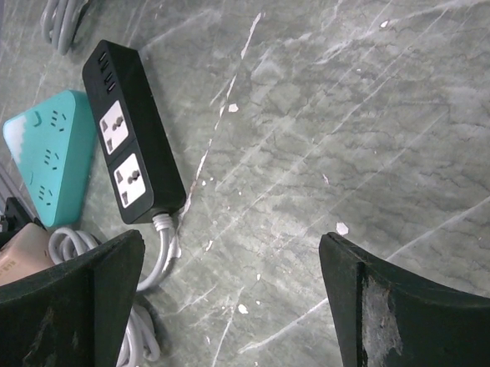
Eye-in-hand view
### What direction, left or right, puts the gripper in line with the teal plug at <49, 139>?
Left, no doubt.

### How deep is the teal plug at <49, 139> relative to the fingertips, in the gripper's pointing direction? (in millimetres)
177 millimetres.

